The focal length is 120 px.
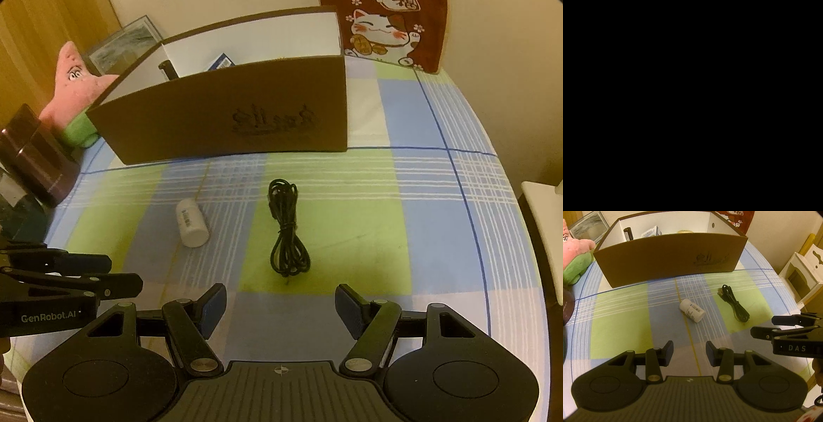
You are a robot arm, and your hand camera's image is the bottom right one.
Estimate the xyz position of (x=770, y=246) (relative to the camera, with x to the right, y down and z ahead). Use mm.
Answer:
(741, -614, 800)

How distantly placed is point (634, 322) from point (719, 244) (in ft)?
0.814

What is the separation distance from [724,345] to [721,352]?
0.429ft

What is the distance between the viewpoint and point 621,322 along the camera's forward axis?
228 mm

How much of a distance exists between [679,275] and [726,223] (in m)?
0.223

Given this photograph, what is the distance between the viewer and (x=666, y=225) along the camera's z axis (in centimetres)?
35.8

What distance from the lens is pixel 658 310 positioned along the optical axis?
0.249 meters

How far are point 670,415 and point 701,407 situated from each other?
0.046 ft

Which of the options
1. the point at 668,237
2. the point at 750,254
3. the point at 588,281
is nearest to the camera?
the point at 668,237

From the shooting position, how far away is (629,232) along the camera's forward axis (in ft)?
0.894

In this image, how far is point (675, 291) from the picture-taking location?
276mm

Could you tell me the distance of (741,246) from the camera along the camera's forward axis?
242 millimetres

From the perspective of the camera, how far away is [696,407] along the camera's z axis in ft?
0.132

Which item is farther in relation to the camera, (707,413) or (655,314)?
(655,314)

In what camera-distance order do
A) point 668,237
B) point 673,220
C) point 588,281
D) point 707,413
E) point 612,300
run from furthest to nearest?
1. point 673,220
2. point 588,281
3. point 612,300
4. point 668,237
5. point 707,413

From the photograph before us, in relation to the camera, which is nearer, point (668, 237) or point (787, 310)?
point (668, 237)

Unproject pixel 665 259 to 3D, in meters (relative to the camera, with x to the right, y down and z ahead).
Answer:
(-0.052, -0.117, 0.240)

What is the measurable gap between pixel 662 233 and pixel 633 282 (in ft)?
0.854

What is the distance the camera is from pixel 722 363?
7.7 centimetres

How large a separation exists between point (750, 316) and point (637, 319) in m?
0.251

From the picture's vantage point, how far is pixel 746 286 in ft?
1.001

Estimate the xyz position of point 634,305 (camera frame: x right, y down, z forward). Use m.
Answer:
(-0.122, -0.019, 0.250)

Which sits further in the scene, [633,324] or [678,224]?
[678,224]
